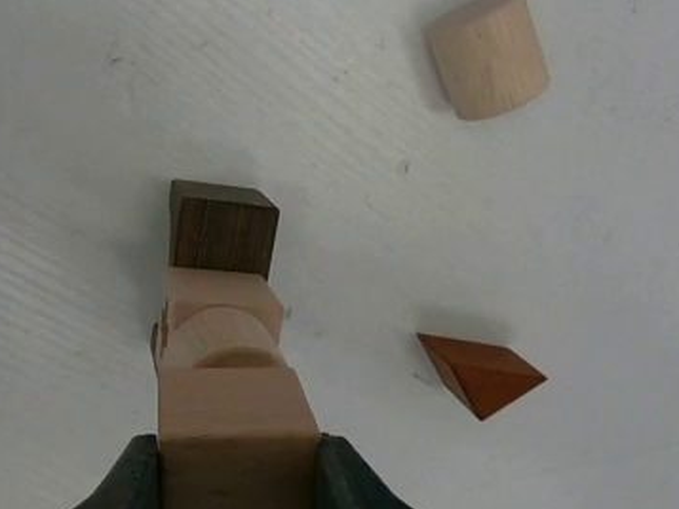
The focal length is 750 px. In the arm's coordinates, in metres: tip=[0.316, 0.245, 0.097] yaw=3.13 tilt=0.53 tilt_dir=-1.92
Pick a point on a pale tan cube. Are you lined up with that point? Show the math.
Pale tan cube: at (238, 494)
Where the gripper would land: (246, 434)
Offset right in the picture ≈ -0.005 m
Offset up in the picture ≈ -0.001 m
Picture right, in the arm's axes = (cos(yaw), sin(yaw)) = (cos(3.13), sin(3.13)) = (-1.000, 0.012)
Picture up, in the arm's axes = (-sin(yaw), cos(yaw)) = (-0.012, -1.000)
Move = offset right × picture right + offset up × picture up = -0.005 × (-1.000, 0.012) + (-0.001) × (-0.012, -1.000) = (0.005, 0.001) m
Target = tip + move = (0.316, 0.245) + (0.005, 0.001) = (0.321, 0.246) m
Length of the move = √(0.005² + 0.001²) = 0.005 m
Lined up (within 0.02 m)? 0.005 < 0.02, so yes
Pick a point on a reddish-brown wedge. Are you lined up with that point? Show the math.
Reddish-brown wedge: at (480, 375)
Where the gripper would land: (246, 434)
Offset right in the picture ≈ 0.096 m
Offset up in the picture ≈ -0.032 m (as if seen from straight overhead; perspective puts the point's pixel above the landing spot)
Picture right, in the arm's axes = (cos(yaw), sin(yaw)) = (cos(3.13), sin(3.13)) = (-1.000, 0.012)
Picture up, in the arm's axes = (-sin(yaw), cos(yaw)) = (-0.012, -1.000)
Move = offset right × picture right + offset up × picture up = 0.096 × (-1.000, 0.012) + (-0.032) × (-0.012, -1.000) = (-0.096, 0.033) m
Target = tip + move = (0.316, 0.245) + (-0.096, 0.033) = (0.220, 0.278) m
Length of the move = √((-0.096)² + 0.033²) = 0.102 m
Lined up (within 0.02 m)? 0.102 ≥ 0.02, so no
